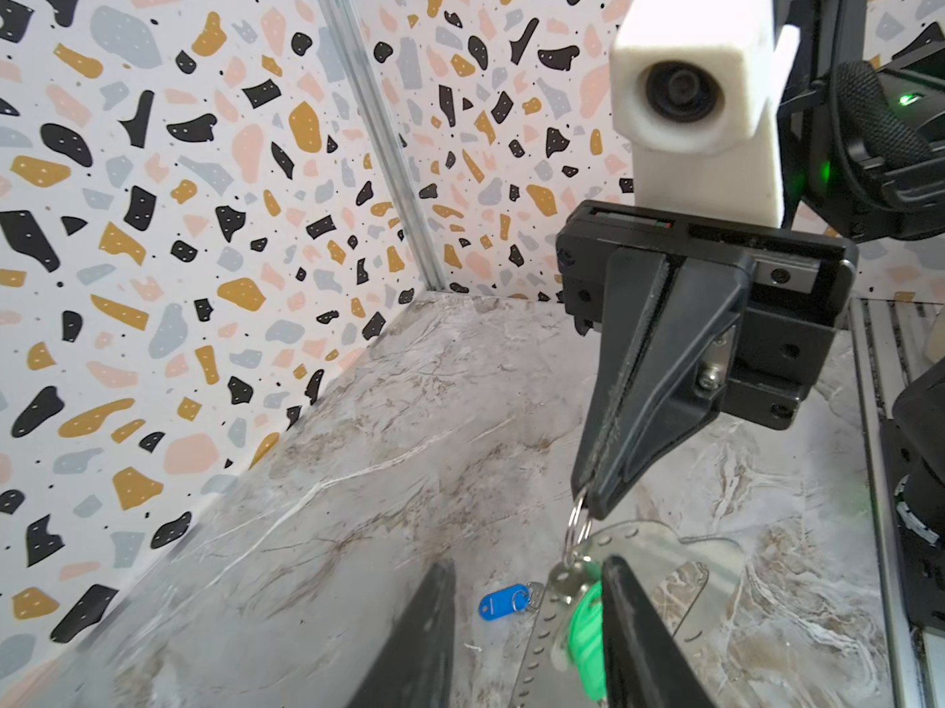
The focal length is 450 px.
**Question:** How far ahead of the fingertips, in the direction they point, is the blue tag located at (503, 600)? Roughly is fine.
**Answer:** Around 21 cm

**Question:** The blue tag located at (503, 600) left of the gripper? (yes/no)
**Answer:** Yes

